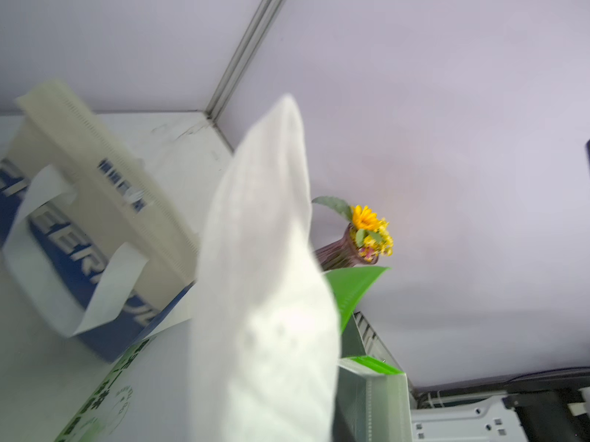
**Of the spot at pixel (349, 210) and the spot at pixel (47, 137), is the latter farther from the camera?
[1] No
[2] Yes**
[1] No

**Would you say the spot at pixel (514, 192) lies more than 36 centimetres from where the camera is?
[1] No
[2] Yes**
[2] Yes

**At what distance from the camera does the spot at pixel (125, 260) appear?
[1] 22.6 centimetres
[2] 46.0 centimetres**
[1] 22.6 centimetres

